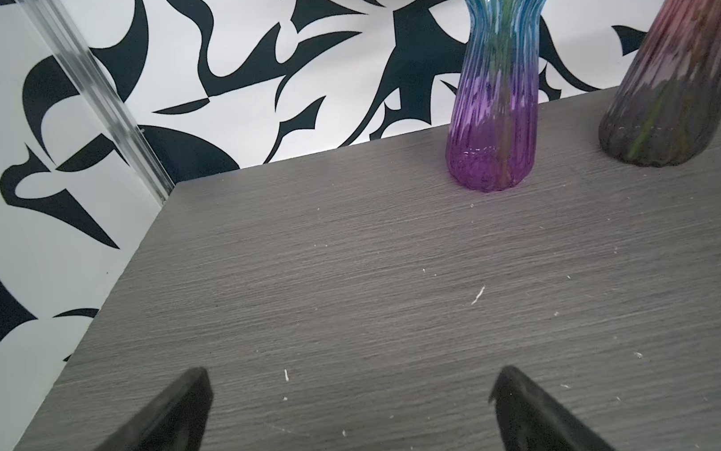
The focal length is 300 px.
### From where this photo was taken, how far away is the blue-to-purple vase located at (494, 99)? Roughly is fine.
13in

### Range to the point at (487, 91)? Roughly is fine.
13in

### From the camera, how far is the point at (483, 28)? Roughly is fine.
12in

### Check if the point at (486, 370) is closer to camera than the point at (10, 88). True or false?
true

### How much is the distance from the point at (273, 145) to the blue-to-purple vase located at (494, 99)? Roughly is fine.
15in

